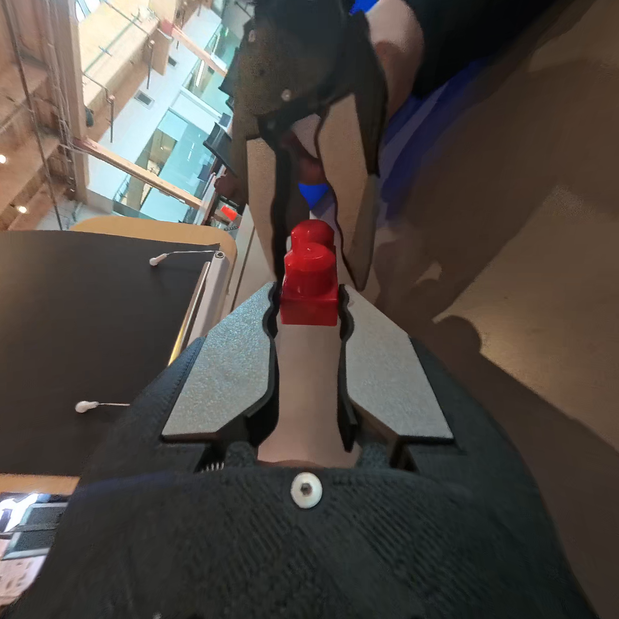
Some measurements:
measured depth of the red block at 309,294 ... 0.13 metres
pixel 262,438 distance from viewpoint ... 0.08 metres
pixel 292,103 vs pixel 22,369 farther ... pixel 22,369
distance camera to pixel 613,294 ... 0.10 metres
farthest of pixel 226,87 and pixel 377,615 ... pixel 226,87
pixel 608,155 depth from viewpoint ... 0.12 metres
